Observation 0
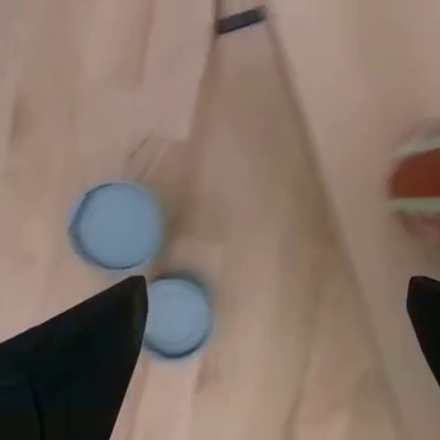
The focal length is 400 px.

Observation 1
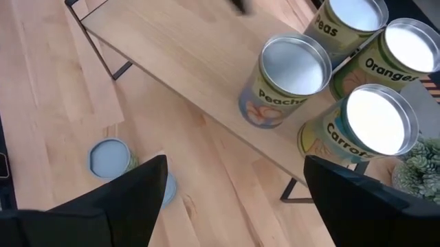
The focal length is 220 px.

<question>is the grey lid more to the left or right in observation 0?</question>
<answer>left</answer>
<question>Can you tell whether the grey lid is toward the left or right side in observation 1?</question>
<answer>left</answer>
